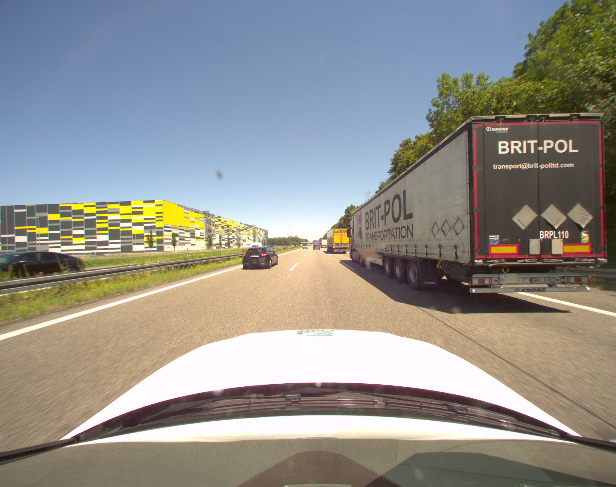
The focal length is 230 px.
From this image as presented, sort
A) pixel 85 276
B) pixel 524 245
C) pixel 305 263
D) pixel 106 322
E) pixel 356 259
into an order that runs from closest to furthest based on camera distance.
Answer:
pixel 524 245, pixel 106 322, pixel 85 276, pixel 356 259, pixel 305 263

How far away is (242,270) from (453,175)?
40.1 feet

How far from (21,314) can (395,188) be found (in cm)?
1107

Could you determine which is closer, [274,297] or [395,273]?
[274,297]

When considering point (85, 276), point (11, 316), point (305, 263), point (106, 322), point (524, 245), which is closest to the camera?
point (524, 245)

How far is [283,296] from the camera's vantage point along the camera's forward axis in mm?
6718

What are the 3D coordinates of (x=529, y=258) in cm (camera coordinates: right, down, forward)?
(331, 25, 350)

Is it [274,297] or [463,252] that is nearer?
[463,252]

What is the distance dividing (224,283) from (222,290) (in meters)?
1.42

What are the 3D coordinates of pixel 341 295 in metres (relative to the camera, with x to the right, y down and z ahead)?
(0.86, 1.56, 6.84)

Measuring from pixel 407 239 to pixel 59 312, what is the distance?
31.5 ft

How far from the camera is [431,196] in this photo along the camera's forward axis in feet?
20.2

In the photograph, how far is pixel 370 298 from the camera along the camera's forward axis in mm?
6459

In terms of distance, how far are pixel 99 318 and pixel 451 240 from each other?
799cm

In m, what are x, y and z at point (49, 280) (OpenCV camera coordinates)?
(-7.87, 1.12, 6.89)

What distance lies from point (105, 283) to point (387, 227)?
38.1 feet

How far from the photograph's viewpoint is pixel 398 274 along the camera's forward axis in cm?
904

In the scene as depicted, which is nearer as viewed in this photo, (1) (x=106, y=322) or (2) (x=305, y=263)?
(1) (x=106, y=322)

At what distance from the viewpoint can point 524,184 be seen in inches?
138

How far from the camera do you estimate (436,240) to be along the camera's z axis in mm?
5994

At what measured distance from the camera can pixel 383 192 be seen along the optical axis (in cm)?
1022

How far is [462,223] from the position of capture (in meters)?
4.83

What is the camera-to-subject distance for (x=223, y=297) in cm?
673
